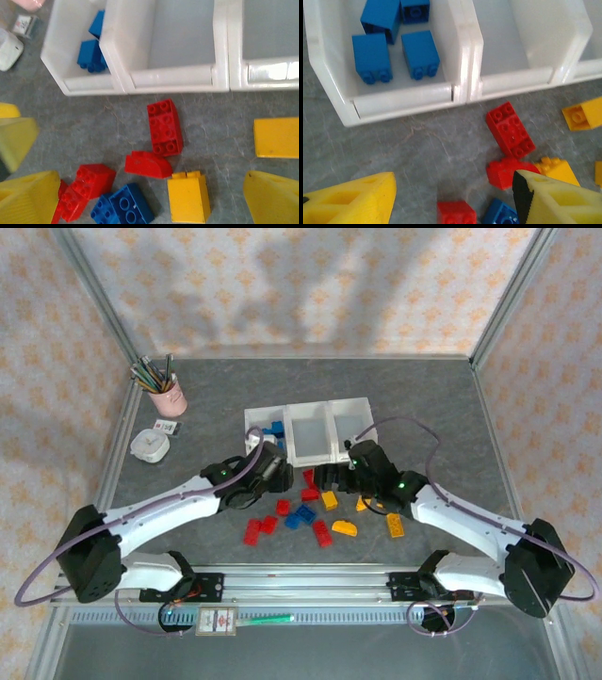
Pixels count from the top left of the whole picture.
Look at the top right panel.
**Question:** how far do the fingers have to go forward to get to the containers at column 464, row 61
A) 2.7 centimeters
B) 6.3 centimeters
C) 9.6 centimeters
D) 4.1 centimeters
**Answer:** C) 9.6 centimeters

